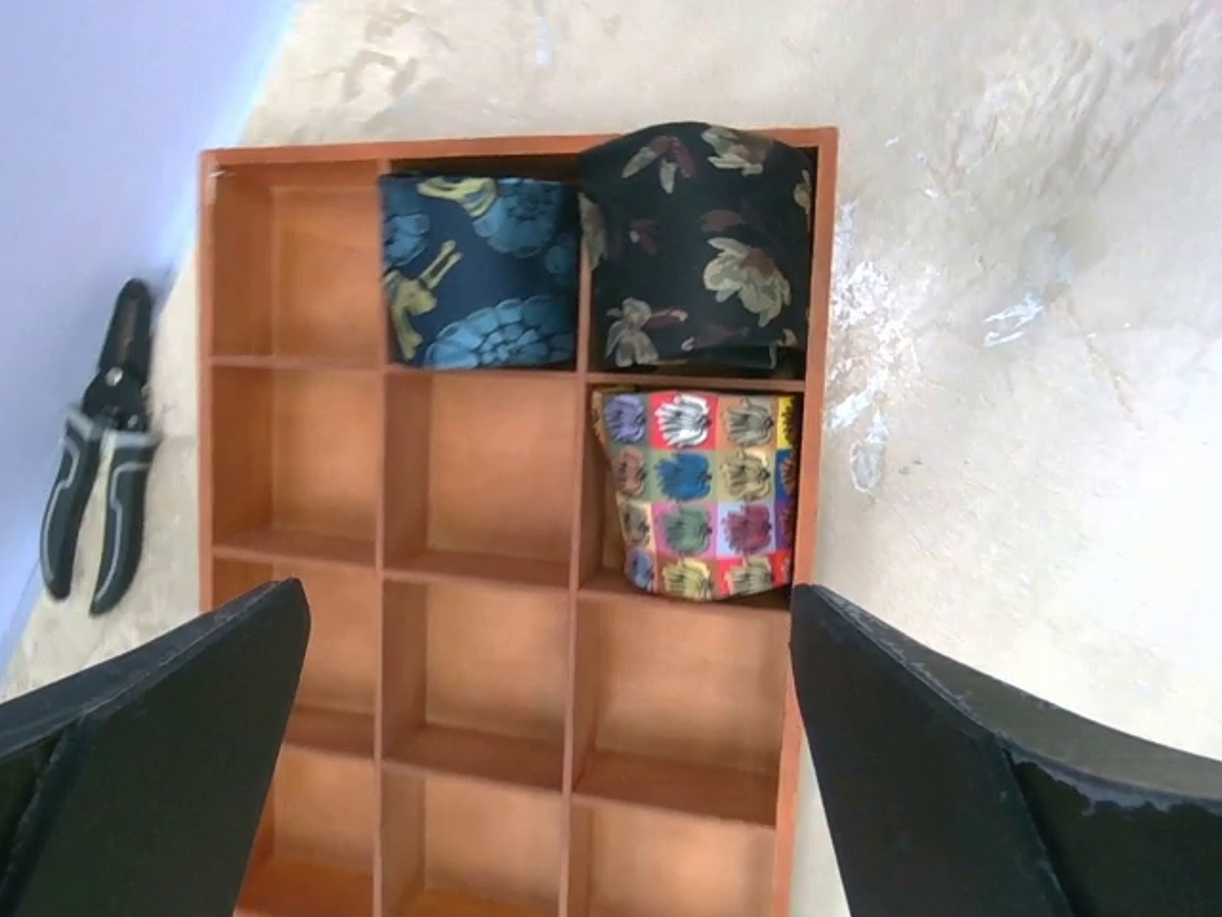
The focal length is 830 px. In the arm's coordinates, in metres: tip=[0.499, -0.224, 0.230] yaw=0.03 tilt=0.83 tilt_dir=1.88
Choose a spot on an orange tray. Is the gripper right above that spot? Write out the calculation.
Orange tray: pixel (340, 476)
Where the gripper would land: (682, 513)
Error right in the picture ≈ -0.174 m
Error up in the picture ≈ 0.004 m
Picture right, in the arm's axes = (cos(yaw), sin(yaw)) = (cos(0.03), sin(0.03)) = (1.000, 0.030)
Picture up, in the arm's axes = (-sin(yaw), cos(yaw)) = (-0.030, 1.000)
Move = error right × picture right + error up × picture up = -0.174 × (1.000, 0.030) + 0.004 × (-0.030, 1.000) = (-0.174, -0.001) m
Goal = tip + move = (0.499, -0.224) + (-0.174, -0.001) = (0.325, -0.225) m
Length of the move = √((-0.174)² + (-0.001)²) = 0.174 m
Lined up (within 0.02 m)? 0.174 ≥ 0.02, so no
